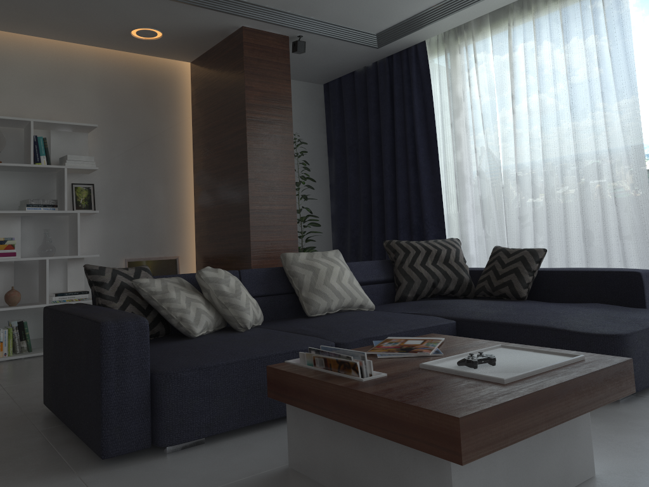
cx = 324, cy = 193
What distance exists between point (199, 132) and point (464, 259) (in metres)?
2.70

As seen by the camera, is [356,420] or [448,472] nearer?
[448,472]

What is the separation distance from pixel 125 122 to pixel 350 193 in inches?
92.3

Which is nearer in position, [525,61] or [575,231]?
[575,231]

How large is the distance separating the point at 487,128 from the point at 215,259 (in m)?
2.58

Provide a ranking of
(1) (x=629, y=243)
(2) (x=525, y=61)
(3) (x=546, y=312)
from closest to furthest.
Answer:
(3) (x=546, y=312) → (1) (x=629, y=243) → (2) (x=525, y=61)

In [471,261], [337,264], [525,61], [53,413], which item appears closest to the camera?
[53,413]

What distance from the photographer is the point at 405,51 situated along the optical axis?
5378mm

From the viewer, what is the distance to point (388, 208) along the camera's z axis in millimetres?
5471

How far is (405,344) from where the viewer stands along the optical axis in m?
2.03

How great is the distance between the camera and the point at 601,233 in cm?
395

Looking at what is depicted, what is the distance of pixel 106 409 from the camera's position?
1935 millimetres

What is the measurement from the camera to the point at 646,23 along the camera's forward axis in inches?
150

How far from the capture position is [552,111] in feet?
14.0

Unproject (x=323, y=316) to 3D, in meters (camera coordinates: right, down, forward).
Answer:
(-0.01, 0.70, 3.19)

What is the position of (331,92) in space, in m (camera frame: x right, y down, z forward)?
(0.08, -1.13, 6.23)

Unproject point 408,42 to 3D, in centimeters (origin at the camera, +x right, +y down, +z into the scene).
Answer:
(77, -139, 515)

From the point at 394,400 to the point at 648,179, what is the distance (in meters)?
3.20

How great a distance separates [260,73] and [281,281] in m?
1.98

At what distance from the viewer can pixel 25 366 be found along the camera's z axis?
12.6 feet

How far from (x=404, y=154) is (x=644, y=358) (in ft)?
10.4

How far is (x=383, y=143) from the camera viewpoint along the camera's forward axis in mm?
5534

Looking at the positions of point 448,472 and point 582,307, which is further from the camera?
point 582,307
